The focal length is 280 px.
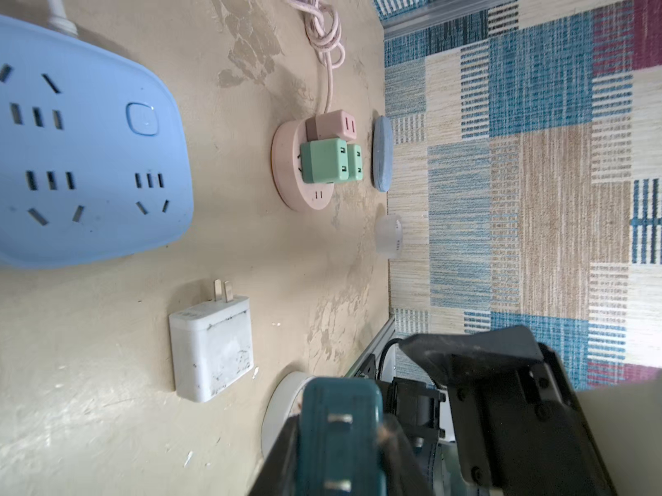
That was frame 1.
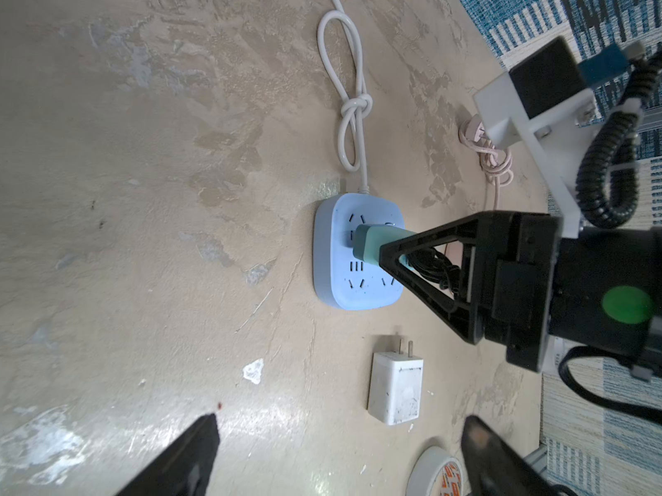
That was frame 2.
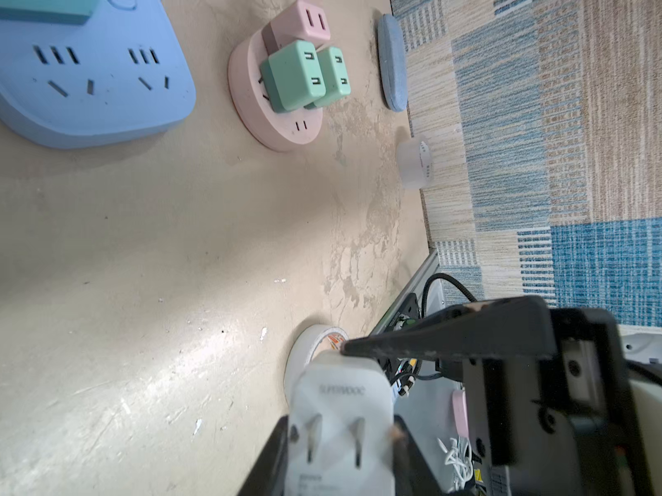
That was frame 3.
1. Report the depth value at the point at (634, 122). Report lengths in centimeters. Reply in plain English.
The distance from the camera to the point at (634, 122) is 45.3 centimeters.
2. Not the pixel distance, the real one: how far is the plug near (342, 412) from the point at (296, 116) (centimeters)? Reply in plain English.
Measured in 3D, the distance from the plug near (342, 412) to the point at (296, 116) is 25.7 centimeters.
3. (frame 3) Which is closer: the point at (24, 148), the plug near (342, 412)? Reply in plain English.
Of the point at (24, 148) and the plug near (342, 412), the lower depth value goes to the plug near (342, 412).
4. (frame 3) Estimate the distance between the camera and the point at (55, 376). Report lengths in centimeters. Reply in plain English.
Looking through the camera, the point at (55, 376) is about 15.7 centimeters away.
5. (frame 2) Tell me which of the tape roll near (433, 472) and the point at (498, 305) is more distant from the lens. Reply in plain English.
Of the tape roll near (433, 472) and the point at (498, 305), the camera is farther from the tape roll near (433, 472).
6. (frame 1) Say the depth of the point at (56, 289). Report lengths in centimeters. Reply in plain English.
The z-distance from the camera to the point at (56, 289) is 15.0 centimeters.
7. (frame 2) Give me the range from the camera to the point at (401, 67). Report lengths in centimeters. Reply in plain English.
From where the picture was taken, the point at (401, 67) is about 33.7 centimeters away.
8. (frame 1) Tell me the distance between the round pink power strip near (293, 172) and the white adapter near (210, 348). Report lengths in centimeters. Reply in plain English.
Straight-line distance, the round pink power strip near (293, 172) to the white adapter near (210, 348): 17.4 centimeters.
